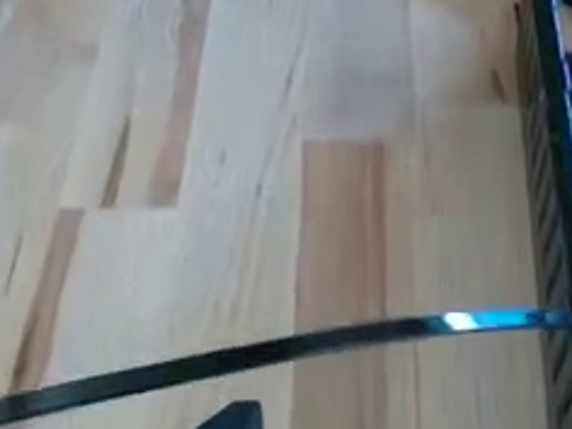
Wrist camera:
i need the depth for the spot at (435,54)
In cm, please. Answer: I'd estimate 33.4 cm.
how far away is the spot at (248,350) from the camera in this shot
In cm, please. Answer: Approximately 24.8 cm.
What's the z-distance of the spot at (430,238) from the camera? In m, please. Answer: The camera is 0.272 m from the spot at (430,238).
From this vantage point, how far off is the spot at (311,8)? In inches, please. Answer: Around 14.1 in.
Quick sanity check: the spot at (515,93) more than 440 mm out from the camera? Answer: No
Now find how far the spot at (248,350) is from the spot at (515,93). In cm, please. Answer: The distance is about 15.5 cm.
